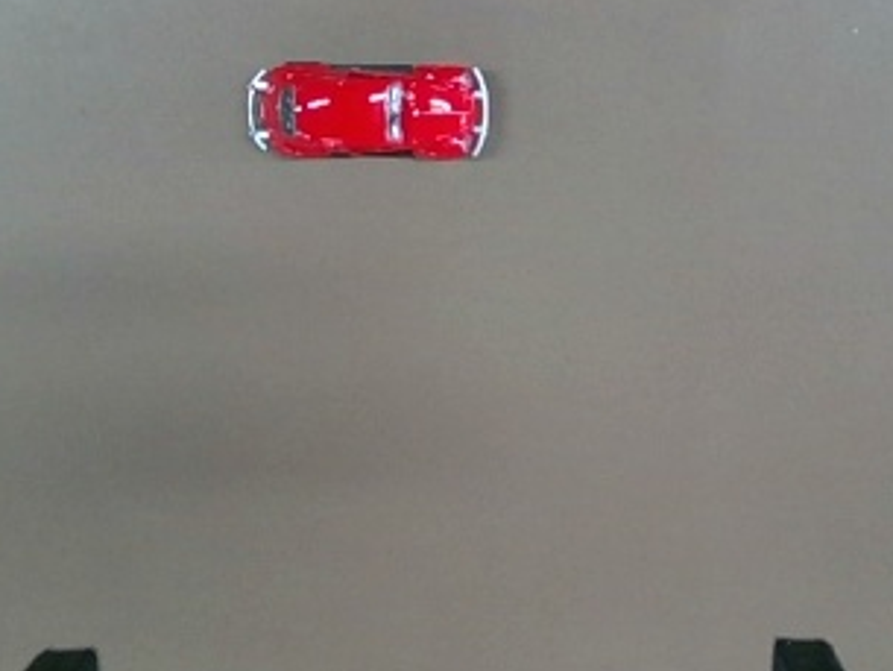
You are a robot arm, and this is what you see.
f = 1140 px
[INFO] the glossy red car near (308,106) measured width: 0.042 metres
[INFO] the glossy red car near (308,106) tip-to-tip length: 0.118 metres
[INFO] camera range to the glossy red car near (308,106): 0.546 metres
